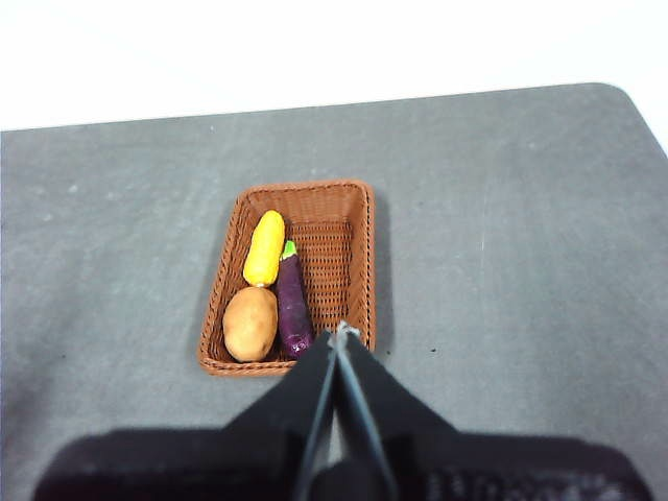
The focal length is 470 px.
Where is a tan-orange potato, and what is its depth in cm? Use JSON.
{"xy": [251, 324], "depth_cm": 50.7}
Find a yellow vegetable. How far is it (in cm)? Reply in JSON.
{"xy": [264, 247], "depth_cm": 60.3}
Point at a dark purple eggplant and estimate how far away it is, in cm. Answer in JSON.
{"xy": [291, 305], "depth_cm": 54.8}
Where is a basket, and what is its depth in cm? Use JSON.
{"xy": [350, 224], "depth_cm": 67.2}
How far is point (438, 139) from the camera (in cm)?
79.4
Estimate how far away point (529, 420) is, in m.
0.488
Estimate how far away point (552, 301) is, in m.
0.573
